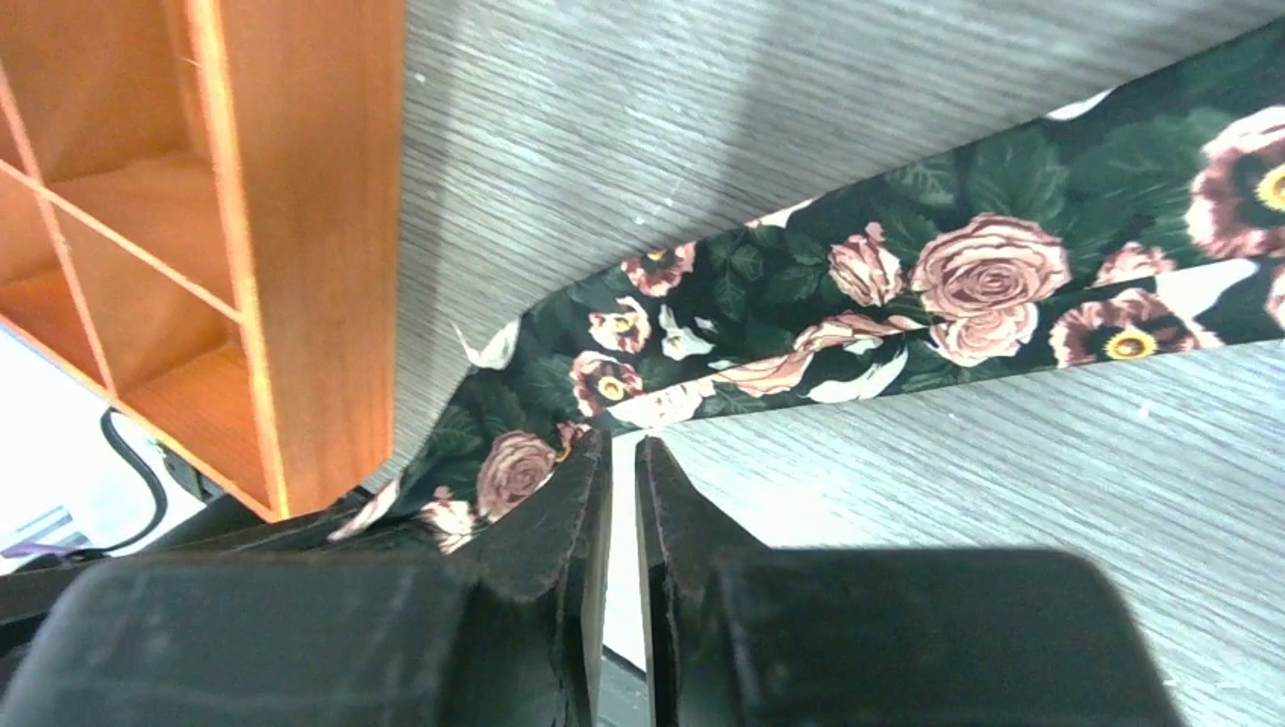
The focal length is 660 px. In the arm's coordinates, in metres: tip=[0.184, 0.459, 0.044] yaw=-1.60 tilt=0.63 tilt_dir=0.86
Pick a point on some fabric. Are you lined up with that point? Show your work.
Fabric: pixel (1069, 246)
Going straight down, the gripper lands at: (662, 409)
Error right in the image ≈ 0.074 m
Error up in the image ≈ 0.055 m
Image right, in the arm's axes = (cos(yaw), sin(yaw)) = (cos(-1.60), sin(-1.60)) = (-0.029, -1.000)
Image up, in the arm's axes = (-sin(yaw), cos(yaw)) = (1.000, -0.029)
Move = error right × image right + error up × image up = 0.074 × (-0.029, -1.000) + 0.055 × (1.000, -0.029) = (0.053, -0.076) m
New position = tip + move = (0.184, 0.459) + (0.053, -0.076) = (0.237, 0.383) m
Distance to move = √(0.053² + (-0.076)²) = 0.093 m
Lined up (within 0.02 m)? 0.093 ≥ 0.02, so no
